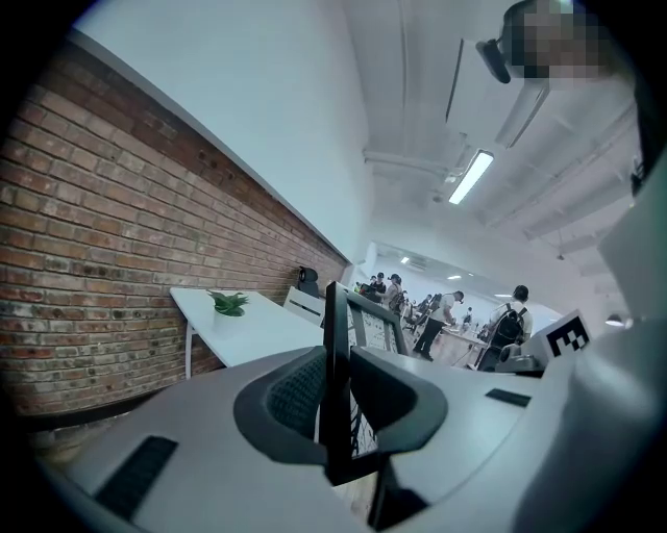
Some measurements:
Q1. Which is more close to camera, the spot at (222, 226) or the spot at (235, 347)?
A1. The spot at (235, 347) is nearer the lens.

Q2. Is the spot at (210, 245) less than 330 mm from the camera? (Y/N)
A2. N

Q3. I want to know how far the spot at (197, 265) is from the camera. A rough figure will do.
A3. Its depth is about 668 mm.

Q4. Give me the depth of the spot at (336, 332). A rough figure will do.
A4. 114 mm, roughly.

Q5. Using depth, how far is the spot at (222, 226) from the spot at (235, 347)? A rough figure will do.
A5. I get 652 mm.

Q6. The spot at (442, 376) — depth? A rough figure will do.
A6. 59 mm from the camera.

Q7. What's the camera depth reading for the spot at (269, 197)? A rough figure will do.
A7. The camera is 989 mm from the spot at (269, 197).

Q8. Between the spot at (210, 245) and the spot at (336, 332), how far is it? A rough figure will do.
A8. That's roughly 916 mm.

